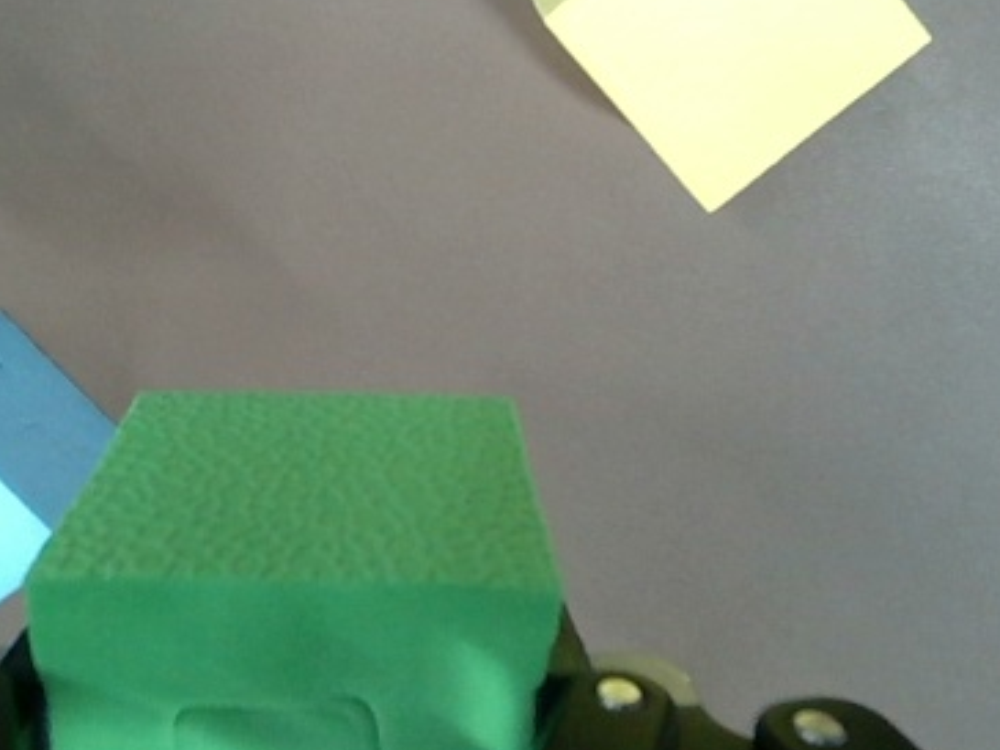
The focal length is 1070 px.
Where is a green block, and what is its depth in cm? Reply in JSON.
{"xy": [295, 592], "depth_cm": 11.3}
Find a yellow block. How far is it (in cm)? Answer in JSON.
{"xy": [721, 1], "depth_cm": 23.0}
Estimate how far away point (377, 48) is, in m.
0.302
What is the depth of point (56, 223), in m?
0.326
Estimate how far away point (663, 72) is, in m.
0.236
